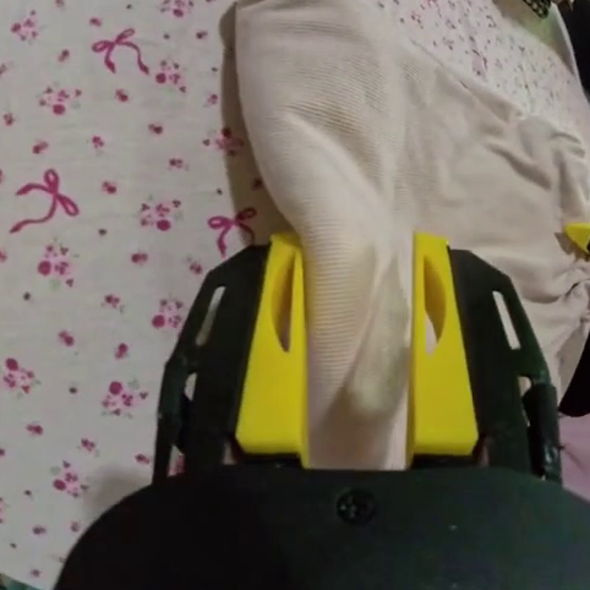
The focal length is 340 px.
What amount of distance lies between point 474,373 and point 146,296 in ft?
0.483

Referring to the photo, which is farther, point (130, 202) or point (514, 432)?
point (130, 202)

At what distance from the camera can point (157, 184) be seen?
0.539 ft

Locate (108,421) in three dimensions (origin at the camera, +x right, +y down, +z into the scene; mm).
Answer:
(-93, 64, 156)

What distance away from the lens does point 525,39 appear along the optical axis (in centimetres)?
37.8

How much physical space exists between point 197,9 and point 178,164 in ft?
0.343

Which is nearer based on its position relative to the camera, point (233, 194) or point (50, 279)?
point (50, 279)

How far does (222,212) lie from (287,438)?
0.138 meters

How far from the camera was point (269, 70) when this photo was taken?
151 millimetres

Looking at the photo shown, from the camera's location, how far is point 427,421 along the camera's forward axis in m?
0.067

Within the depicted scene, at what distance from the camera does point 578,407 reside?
73.5cm

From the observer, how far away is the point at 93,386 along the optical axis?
0.153 meters

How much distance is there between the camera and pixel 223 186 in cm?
18.0

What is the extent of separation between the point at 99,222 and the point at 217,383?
0.119 metres

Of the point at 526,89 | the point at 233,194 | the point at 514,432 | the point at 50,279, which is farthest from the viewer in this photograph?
the point at 526,89

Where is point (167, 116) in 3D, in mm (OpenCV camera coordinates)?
(-72, -91, 164)

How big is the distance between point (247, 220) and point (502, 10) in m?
0.543

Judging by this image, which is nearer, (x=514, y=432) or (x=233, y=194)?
(x=514, y=432)

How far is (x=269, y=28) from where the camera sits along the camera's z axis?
14.9 centimetres

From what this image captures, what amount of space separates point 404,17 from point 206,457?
35.9 cm

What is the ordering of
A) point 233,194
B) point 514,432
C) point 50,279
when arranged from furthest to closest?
point 233,194
point 50,279
point 514,432

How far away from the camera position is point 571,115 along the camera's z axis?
1.500 ft

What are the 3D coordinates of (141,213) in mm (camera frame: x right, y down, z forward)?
(-77, -38, 162)
